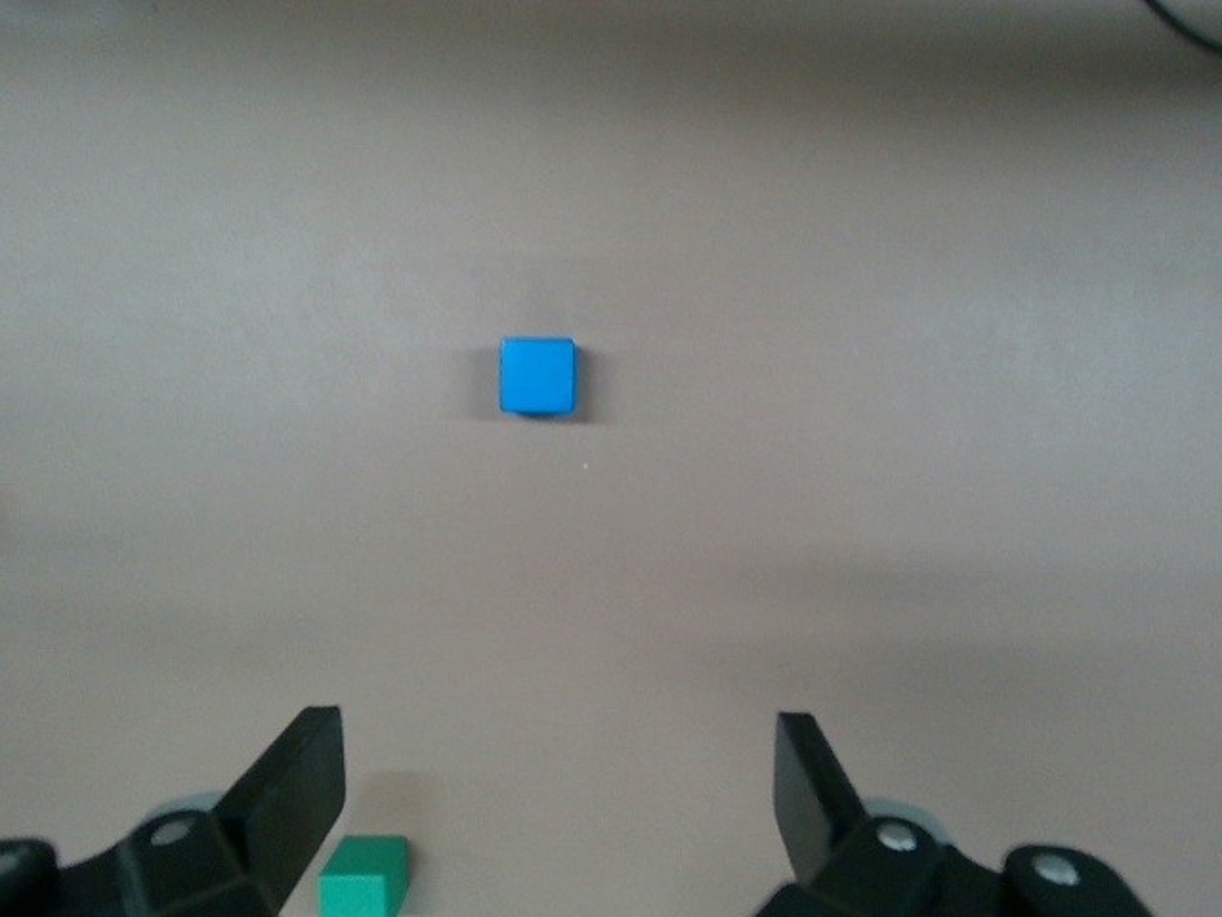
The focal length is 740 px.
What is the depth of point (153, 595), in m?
0.553
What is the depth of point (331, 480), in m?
0.547
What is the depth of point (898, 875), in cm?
9.7
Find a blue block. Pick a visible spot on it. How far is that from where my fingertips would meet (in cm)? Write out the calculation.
Where the fingertips would meet: pixel (567, 730), depth ≈ 16.4 cm
Blue block: pixel (537, 363), depth ≈ 49.4 cm
Ahead = object depth − fingertip depth = 49.4 − 16.4 = 33.0 cm
Right of the fingertips ≈ -4.1 cm
Down from the fingertips ≈ -12.5 cm
Total distance = √(ahead² + right² + down²) = √(33.0² + (-4.1)² + (-12.5)²) = 35.5 cm
